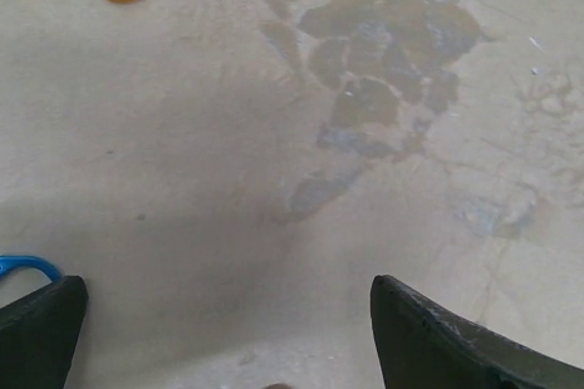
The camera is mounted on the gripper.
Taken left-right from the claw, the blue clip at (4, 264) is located 0.07 meters to the left.
